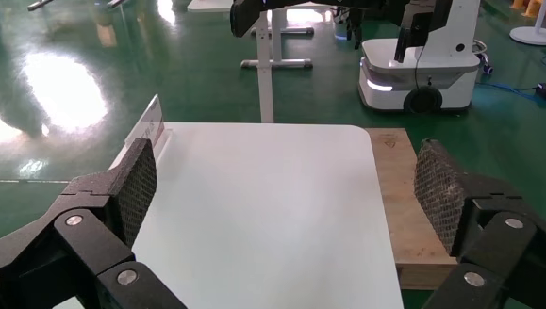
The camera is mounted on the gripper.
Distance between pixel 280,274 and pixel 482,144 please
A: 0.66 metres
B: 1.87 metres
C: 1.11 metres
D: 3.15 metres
B

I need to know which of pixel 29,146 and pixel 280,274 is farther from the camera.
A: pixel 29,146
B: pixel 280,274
A

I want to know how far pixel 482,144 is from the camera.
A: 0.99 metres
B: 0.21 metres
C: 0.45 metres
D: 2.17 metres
D

